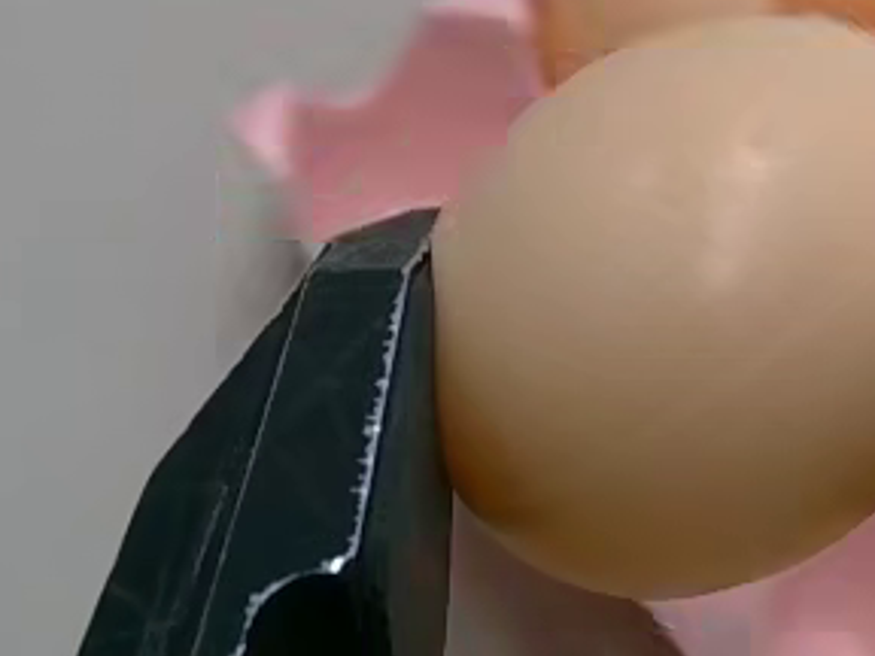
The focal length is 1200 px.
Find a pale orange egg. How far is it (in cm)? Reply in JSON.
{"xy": [694, 177], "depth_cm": 7.9}
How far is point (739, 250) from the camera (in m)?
0.08
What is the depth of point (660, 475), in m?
0.08
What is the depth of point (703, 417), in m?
0.08
